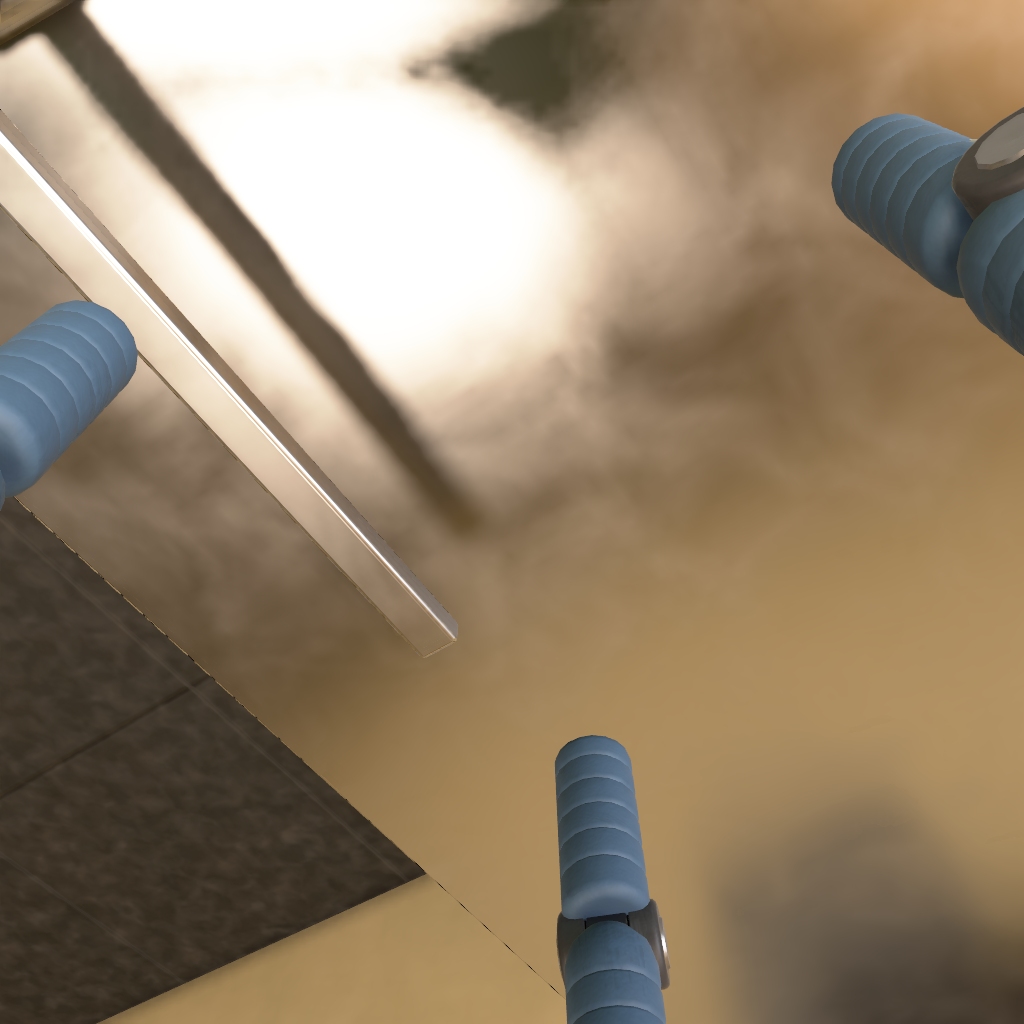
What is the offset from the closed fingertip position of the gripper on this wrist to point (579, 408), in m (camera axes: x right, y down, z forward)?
(0.022, -0.027, 0.166)

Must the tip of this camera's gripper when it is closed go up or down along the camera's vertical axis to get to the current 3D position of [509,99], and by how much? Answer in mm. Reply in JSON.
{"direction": "up", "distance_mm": 111}

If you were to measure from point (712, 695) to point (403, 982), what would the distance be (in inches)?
59.75

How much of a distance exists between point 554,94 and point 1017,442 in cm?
20.0

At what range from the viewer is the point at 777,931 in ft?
1.583

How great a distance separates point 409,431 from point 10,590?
55.28 inches

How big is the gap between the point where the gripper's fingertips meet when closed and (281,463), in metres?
0.133

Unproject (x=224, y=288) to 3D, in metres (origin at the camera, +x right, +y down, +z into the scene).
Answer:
(-0.092, -0.072, 0.311)

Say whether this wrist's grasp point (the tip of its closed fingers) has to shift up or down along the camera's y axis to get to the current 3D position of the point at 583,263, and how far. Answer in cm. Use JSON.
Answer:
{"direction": "up", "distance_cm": 7.0}

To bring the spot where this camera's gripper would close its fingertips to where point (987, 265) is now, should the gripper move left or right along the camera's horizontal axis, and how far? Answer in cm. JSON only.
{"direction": "right", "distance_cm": 4.6}

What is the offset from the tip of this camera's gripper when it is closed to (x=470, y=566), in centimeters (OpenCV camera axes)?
(-1.7, 2.9, 20.0)

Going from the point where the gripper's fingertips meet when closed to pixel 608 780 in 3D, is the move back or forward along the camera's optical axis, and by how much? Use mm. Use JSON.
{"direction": "forward", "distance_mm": 21}

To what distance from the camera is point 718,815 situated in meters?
0.439

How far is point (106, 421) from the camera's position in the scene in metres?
0.336

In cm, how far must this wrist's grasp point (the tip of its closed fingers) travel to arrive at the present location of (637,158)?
16.0

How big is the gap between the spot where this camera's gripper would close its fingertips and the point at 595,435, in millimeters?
174

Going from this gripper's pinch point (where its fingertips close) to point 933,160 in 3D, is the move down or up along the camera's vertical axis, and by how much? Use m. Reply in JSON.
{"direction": "up", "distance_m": 0.033}

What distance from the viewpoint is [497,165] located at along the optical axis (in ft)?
0.953

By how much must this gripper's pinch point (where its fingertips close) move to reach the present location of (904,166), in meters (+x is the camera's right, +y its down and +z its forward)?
(0.047, -0.034, -0.048)

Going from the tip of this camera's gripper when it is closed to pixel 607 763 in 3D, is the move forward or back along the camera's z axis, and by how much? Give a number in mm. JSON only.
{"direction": "forward", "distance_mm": 25}
